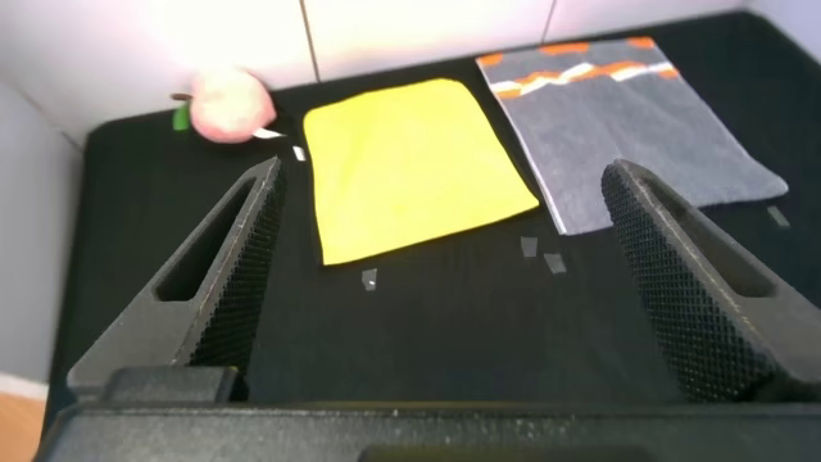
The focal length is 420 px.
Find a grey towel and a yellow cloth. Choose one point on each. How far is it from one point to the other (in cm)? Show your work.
Grey towel: at (597, 98), depth: about 68.9 cm
Yellow cloth: at (417, 180), depth: about 58.6 cm
Difference across the image: about 33.9 cm
Depth difference = 68.9 - 58.6 = 10.3 cm
Straight-line distance = sqrt(difference across the image^2 + depth difference^2) = sqrt(33.9^2 + 10.3^2) = 35.4 cm
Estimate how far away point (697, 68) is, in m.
0.74
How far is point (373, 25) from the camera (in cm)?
60.7
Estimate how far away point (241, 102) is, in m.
0.57
